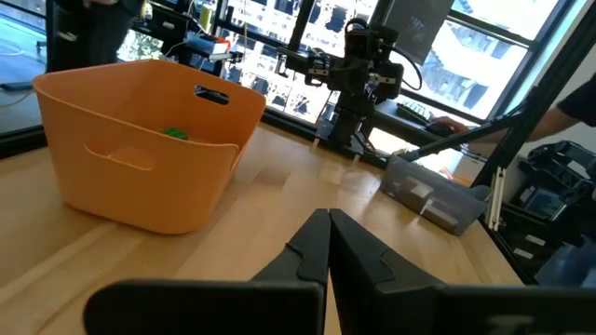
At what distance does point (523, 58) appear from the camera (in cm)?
290.9

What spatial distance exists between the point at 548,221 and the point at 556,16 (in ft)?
9.926

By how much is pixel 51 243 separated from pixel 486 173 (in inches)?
31.17

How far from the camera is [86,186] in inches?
10.83

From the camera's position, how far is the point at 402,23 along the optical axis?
1.054 m

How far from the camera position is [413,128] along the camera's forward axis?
1056 mm

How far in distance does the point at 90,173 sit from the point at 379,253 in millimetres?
285

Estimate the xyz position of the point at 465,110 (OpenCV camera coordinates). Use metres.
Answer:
(1.751, -0.639, 3.188)

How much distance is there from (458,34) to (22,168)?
3509 millimetres

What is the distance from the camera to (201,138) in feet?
1.657

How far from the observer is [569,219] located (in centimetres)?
71.7

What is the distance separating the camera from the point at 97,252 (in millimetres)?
268

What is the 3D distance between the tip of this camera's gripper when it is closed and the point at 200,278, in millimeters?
218

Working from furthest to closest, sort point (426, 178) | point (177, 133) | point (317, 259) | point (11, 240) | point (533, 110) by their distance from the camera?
1. point (533, 110)
2. point (426, 178)
3. point (177, 133)
4. point (11, 240)
5. point (317, 259)

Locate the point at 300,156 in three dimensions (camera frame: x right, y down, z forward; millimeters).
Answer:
(-1, -28, 629)

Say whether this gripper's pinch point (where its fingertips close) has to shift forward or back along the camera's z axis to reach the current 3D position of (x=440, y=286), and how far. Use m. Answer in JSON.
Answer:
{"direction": "back", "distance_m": 0.070}

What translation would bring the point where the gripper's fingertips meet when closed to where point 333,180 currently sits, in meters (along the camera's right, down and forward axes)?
(0.054, 0.000, 0.472)

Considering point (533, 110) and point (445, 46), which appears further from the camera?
point (445, 46)

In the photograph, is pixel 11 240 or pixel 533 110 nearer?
pixel 11 240

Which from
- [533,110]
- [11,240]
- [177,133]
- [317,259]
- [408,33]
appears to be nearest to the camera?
[317,259]

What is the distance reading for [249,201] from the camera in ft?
1.386

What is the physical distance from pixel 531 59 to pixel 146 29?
10.926 feet

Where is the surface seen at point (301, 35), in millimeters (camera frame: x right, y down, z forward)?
(2, -521, 1163)

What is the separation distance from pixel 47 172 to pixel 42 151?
0.048m

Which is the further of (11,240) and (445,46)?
(445,46)

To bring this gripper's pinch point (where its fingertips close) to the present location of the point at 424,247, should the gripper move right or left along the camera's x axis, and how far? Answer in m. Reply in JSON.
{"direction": "right", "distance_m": 0.185}

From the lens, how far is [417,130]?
1052mm
